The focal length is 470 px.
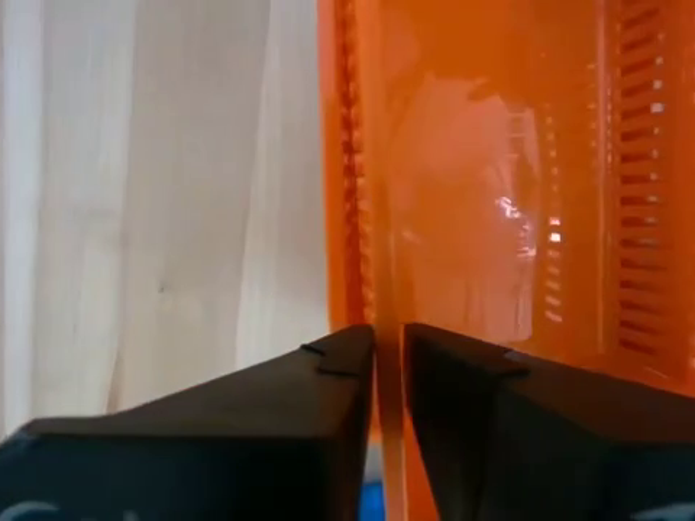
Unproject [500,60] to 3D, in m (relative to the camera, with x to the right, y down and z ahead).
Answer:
(0.059, -0.078, 0.181)

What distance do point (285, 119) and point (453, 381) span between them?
0.146 metres

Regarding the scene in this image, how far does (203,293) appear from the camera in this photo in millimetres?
199

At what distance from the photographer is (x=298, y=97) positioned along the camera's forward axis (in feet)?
0.617

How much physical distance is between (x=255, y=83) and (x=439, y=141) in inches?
3.00

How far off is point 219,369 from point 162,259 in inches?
2.10

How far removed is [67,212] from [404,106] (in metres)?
0.142

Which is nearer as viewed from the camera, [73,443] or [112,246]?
[73,443]

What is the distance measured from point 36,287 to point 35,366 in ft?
0.116

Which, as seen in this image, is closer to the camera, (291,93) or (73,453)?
(73,453)

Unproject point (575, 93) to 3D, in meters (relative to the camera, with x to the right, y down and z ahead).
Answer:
(0.091, -0.067, 0.188)

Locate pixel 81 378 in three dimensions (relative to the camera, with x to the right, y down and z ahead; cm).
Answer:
(-11.6, 5.1, 20.2)

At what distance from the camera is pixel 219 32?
18.3 cm

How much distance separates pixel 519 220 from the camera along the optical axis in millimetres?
190

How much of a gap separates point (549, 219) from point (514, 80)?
0.187 ft

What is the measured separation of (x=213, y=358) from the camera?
204mm

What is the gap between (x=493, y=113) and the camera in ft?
0.602

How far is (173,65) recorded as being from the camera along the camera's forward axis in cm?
18.4

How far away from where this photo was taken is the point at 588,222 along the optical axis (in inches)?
7.67

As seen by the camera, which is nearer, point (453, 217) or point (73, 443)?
point (73, 443)

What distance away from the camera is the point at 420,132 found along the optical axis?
0.179 m
